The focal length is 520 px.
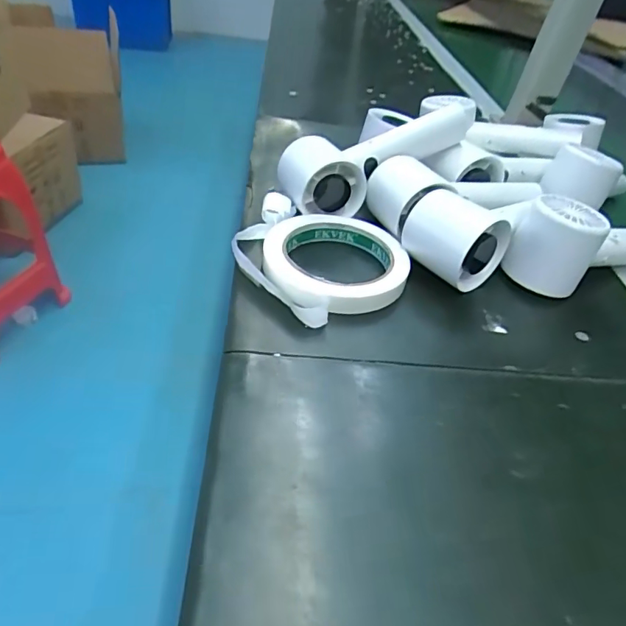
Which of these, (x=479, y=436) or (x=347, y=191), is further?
(x=347, y=191)

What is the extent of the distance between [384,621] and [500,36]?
4.432ft

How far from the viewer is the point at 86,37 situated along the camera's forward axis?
157.8cm

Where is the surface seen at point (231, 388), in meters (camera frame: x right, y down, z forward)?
(-0.044, 0.041, 0.282)

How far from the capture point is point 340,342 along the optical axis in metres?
0.327

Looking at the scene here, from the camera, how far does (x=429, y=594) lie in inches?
8.41

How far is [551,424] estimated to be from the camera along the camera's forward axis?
291mm

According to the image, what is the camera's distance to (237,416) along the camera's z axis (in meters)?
0.270

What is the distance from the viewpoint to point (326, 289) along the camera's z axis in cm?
33.5

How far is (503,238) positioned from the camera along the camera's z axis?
14.53 inches

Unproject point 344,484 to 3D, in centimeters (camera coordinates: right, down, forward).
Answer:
(1.5, 8.2, 24.8)

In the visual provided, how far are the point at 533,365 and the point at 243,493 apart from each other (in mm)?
200

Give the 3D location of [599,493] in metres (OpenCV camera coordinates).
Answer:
(0.144, 0.091, 0.260)

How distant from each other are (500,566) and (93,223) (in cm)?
172.9

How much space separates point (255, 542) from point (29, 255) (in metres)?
1.309

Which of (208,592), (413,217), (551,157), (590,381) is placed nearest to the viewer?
(208,592)

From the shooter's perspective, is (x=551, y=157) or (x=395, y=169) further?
(x=551, y=157)

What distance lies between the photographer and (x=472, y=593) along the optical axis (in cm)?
21.6

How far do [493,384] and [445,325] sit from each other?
56 millimetres

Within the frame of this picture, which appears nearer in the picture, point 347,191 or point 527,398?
point 527,398

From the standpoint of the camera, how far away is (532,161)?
495 mm

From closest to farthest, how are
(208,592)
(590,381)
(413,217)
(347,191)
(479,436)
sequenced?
(208,592)
(479,436)
(590,381)
(413,217)
(347,191)

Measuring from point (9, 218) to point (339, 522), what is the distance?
1.303m
